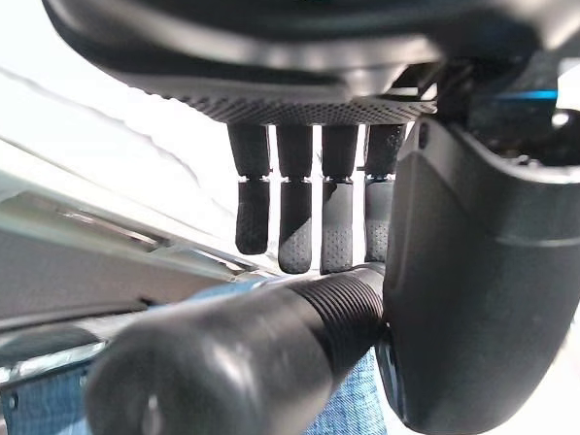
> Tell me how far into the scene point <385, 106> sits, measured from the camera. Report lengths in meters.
0.082 m from the camera.
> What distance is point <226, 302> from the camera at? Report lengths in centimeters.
6.7 cm, roughly.
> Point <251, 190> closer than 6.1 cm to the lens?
no
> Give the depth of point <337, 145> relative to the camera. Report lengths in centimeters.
Point <337, 145> sits about 13.7 cm away.
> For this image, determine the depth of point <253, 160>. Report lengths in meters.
Depth: 0.137 m.
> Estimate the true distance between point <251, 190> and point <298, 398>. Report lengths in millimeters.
About 96 mm, straight-line.
